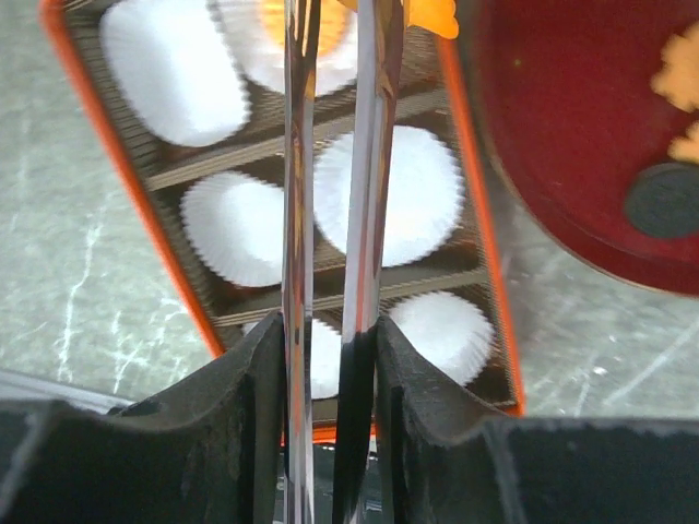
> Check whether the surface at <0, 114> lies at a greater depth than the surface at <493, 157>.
Yes
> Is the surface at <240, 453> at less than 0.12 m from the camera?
Yes
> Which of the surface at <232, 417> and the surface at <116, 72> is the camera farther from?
Probably the surface at <116, 72>.
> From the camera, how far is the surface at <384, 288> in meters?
Roughly 0.292 m from the viewpoint.
